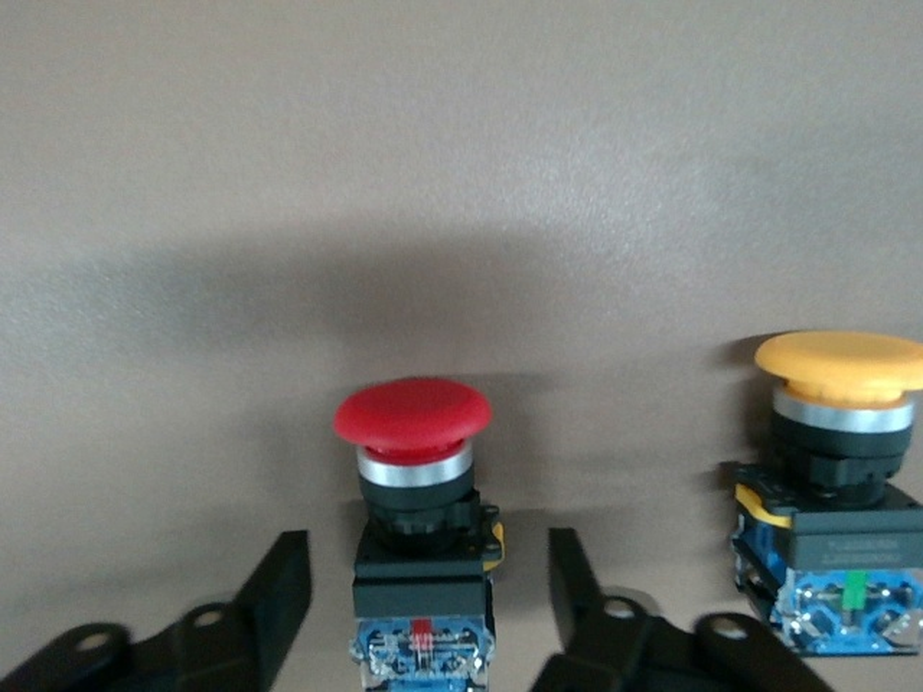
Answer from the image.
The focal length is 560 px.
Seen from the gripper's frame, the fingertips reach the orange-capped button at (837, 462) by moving 95 millimetres right, 38 millimetres up and 35 millimetres back.
